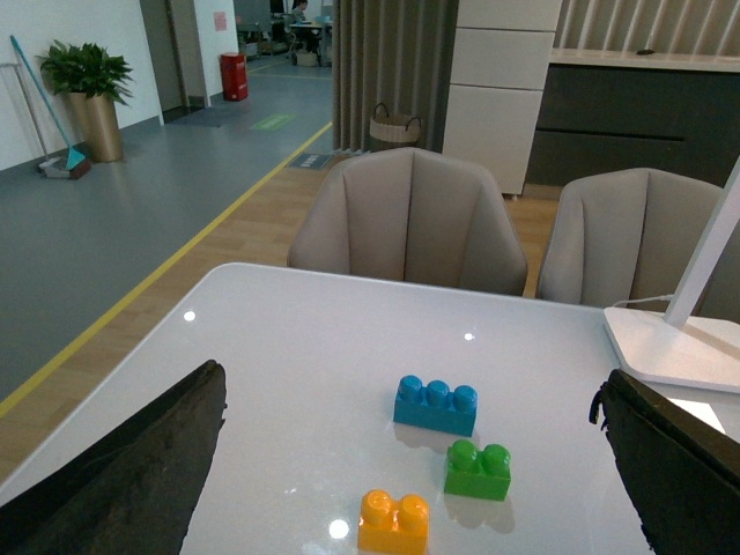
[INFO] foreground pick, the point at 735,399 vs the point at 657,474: the point at 657,474
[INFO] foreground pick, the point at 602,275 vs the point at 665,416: the point at 665,416
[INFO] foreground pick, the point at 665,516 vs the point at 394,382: the point at 665,516
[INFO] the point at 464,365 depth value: 66 cm
